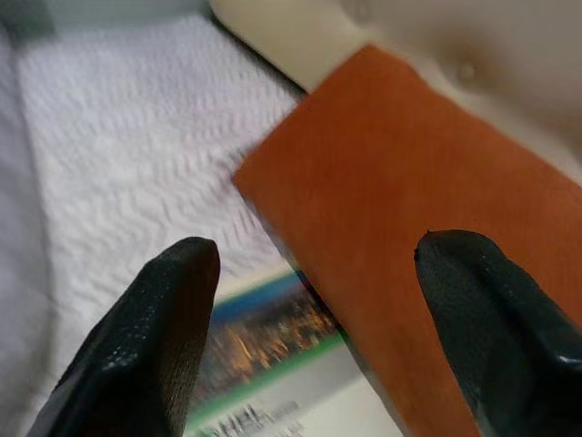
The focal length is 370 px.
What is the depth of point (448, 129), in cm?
31.0
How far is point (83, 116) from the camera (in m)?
0.519
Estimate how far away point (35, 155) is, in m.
0.456
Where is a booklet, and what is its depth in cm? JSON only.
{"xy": [282, 373], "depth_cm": 30.8}
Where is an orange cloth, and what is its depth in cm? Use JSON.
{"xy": [376, 163], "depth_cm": 31.9}
